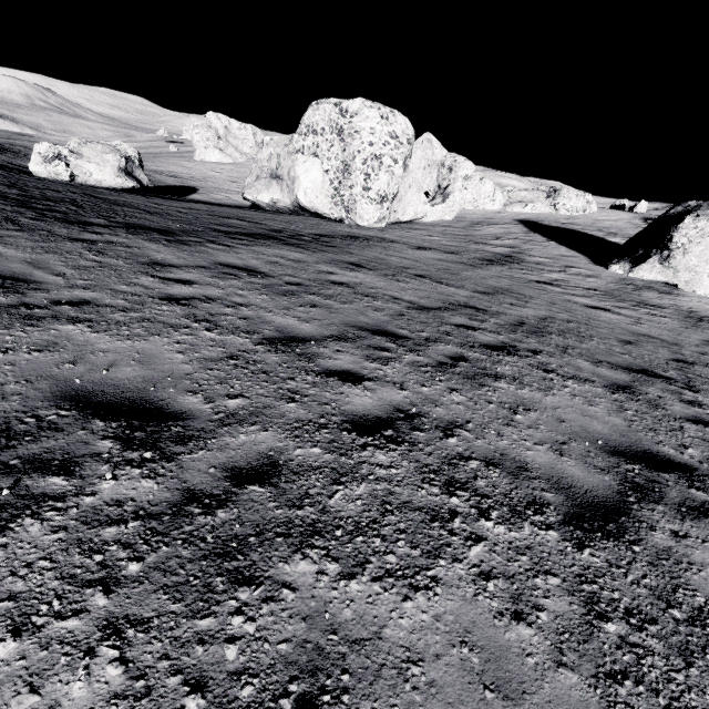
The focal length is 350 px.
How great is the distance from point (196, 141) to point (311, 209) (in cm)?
4917

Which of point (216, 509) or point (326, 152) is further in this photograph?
point (326, 152)

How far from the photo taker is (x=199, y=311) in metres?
5.54

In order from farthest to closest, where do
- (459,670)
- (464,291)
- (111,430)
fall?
(464,291)
(111,430)
(459,670)

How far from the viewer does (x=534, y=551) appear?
8.87ft

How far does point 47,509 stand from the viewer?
2.24 metres

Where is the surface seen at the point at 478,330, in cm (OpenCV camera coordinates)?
(267, -52, 767)

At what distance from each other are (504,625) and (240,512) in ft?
5.99

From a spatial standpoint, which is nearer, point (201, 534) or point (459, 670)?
point (459, 670)

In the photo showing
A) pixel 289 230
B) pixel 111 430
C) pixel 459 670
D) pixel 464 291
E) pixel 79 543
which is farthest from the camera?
pixel 289 230

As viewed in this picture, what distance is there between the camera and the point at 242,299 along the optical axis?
6426 mm

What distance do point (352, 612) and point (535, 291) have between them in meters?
13.9

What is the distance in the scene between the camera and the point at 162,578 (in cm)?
201

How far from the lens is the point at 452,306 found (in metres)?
9.16

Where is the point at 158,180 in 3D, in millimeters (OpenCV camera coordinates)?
(-22476, -20057, 40750)

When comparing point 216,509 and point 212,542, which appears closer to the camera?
point 212,542

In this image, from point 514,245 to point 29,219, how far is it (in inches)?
983

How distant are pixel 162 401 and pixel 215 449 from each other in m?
0.87

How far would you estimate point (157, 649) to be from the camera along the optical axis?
67.9 inches

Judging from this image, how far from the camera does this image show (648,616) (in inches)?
94.8

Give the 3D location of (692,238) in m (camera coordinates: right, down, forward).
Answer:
(17.17, -5.87, 17.98)

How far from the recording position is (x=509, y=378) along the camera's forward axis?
5.65 meters

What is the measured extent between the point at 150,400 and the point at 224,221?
14149mm
